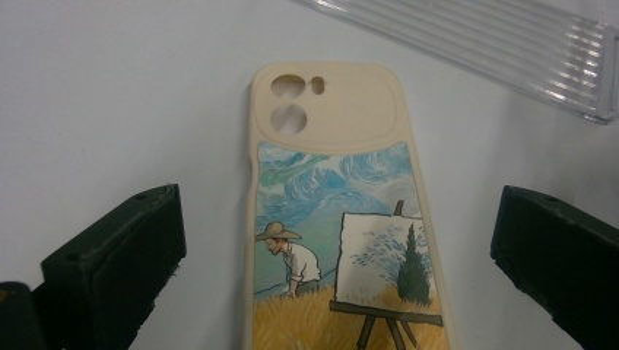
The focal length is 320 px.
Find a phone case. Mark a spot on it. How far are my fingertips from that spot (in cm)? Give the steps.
Where the fingertips would meet: at (336, 196), depth: about 11.4 cm
Phone case: at (336, 219), depth: about 13.8 cm
Ahead = object depth - fingertip depth = 13.8 - 11.4 = 2.4 cm
Right of the fingertips: about 0.2 cm
Down from the fingertips: about 1.2 cm
Straight-line distance = sqrt(ahead^2 + right^2 + down^2) = sqrt(2.4^2 + 0.2^2 + 1.2^2) = 2.7 cm
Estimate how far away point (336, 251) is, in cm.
13.2
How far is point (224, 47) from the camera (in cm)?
19.1
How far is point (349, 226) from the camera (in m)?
0.14
